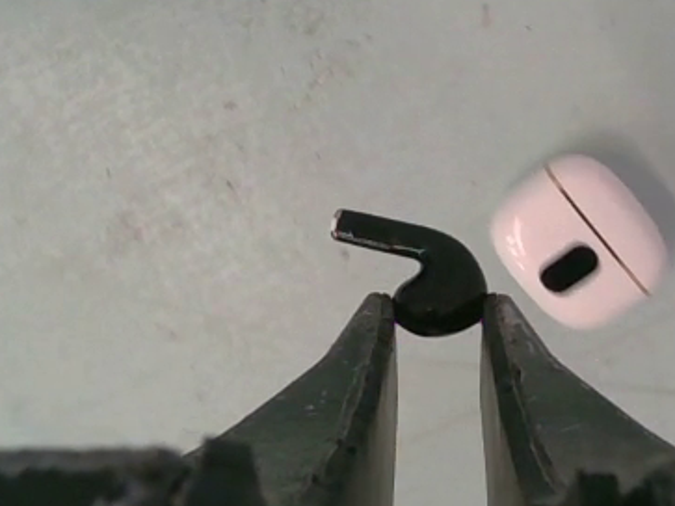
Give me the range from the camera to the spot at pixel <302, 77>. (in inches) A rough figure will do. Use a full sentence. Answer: From the lens, the spot at pixel <302, 77> is about 10 inches away.
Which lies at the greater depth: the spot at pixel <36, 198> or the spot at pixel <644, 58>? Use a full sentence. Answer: From the camera's viewpoint, the farther of the spot at pixel <36, 198> and the spot at pixel <644, 58> is the spot at pixel <36, 198>.
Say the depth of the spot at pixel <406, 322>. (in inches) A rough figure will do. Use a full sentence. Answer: The camera depth at the spot at pixel <406, 322> is 5 inches.
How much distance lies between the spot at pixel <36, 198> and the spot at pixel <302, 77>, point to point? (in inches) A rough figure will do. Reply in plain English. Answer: Straight-line distance, the spot at pixel <36, 198> to the spot at pixel <302, 77>: 4 inches.
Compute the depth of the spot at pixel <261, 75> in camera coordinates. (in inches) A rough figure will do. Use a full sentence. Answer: The spot at pixel <261, 75> is at a depth of 10 inches.
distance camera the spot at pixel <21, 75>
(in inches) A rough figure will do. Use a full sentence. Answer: Looking through the camera, the spot at pixel <21, 75> is about 10 inches away.
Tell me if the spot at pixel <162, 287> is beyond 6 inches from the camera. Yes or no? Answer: yes
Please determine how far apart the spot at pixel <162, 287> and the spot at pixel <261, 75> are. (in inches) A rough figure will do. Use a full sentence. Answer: The Euclidean distance from the spot at pixel <162, 287> to the spot at pixel <261, 75> measures 3 inches.
